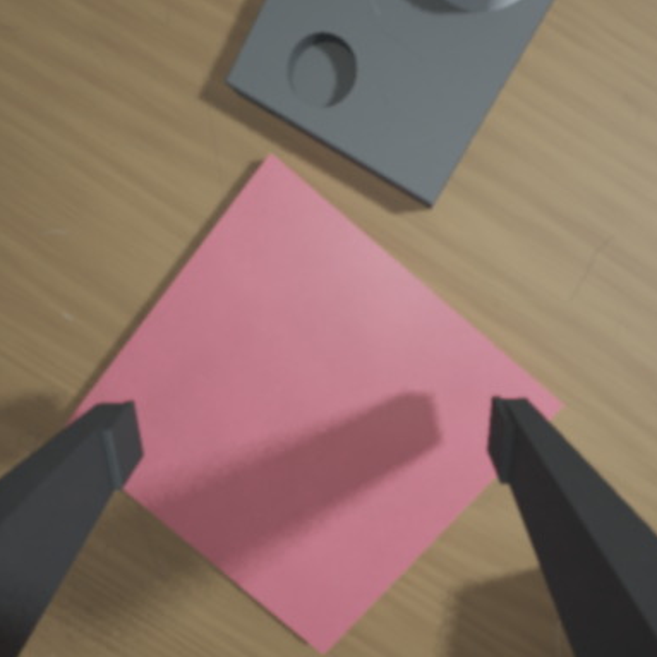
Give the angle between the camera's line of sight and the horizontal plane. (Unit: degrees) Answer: Roughly 79 deg.
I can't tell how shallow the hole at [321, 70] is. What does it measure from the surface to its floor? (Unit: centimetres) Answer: Roughly 0.6 centimeters.
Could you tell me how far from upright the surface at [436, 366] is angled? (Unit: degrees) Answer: Roughly 90 deg.
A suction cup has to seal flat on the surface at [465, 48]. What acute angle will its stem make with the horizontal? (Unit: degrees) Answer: Roughly 90 deg.
